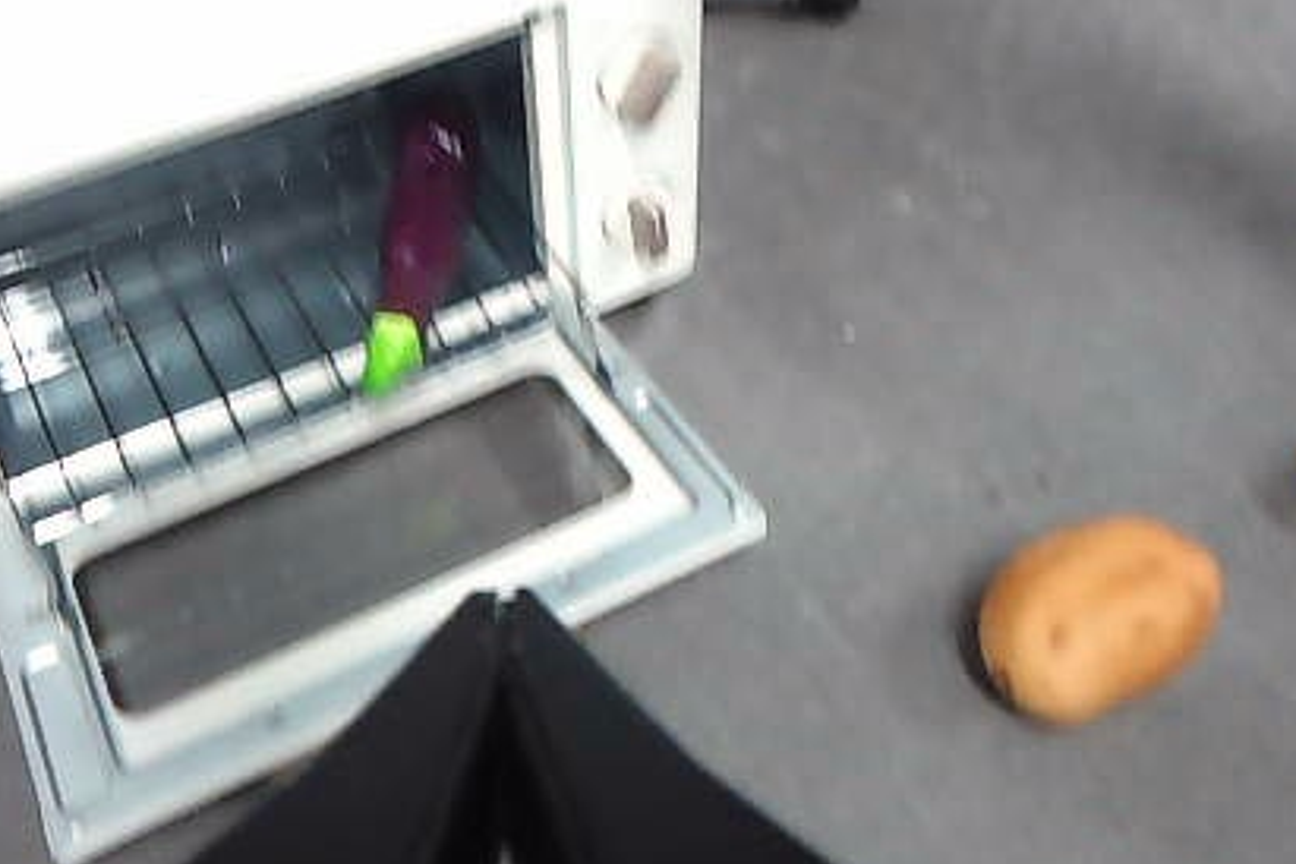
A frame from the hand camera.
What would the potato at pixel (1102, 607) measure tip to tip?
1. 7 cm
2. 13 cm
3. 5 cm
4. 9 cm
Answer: 4
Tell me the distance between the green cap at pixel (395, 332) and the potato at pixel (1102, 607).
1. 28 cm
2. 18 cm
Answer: 1
